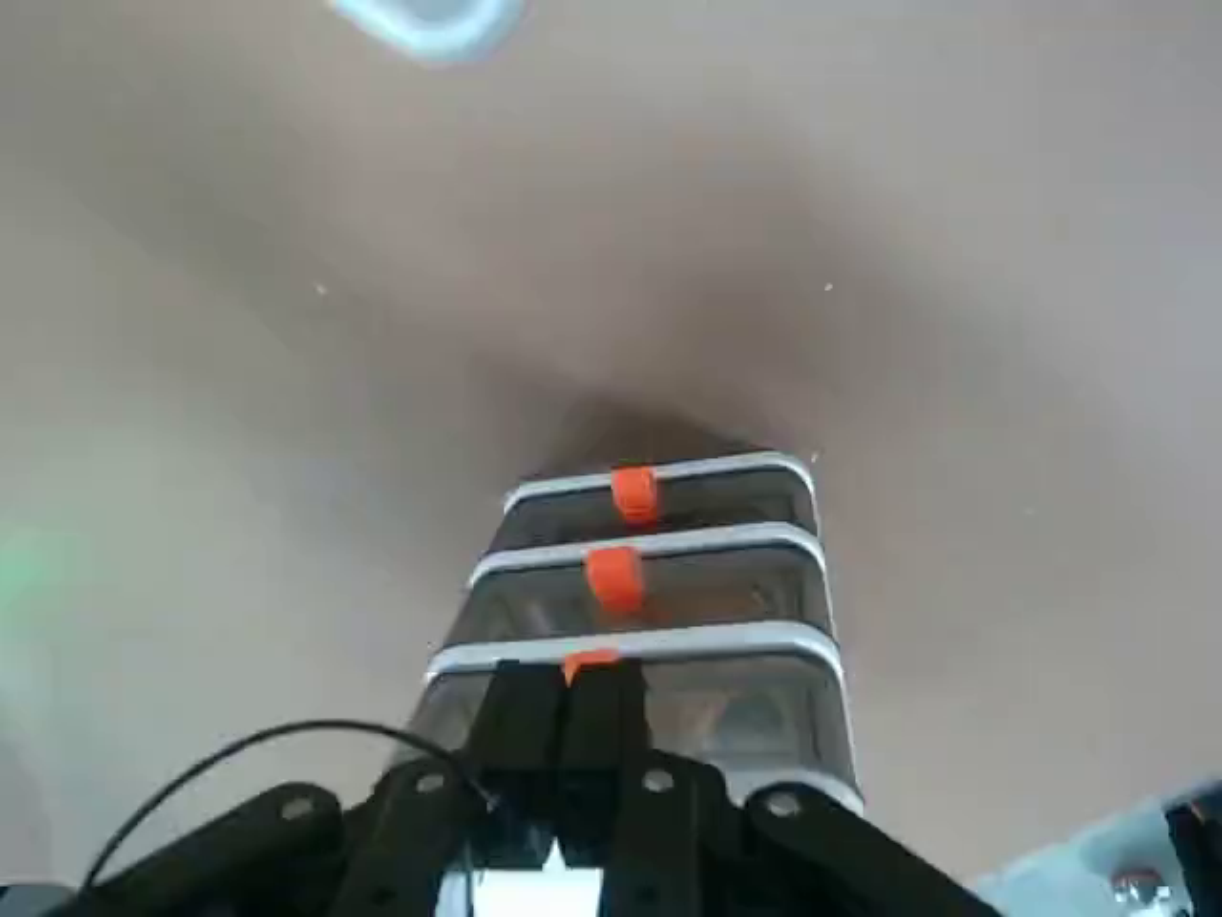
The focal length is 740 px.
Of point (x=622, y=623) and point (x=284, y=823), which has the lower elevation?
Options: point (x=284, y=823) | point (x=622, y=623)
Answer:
point (x=622, y=623)
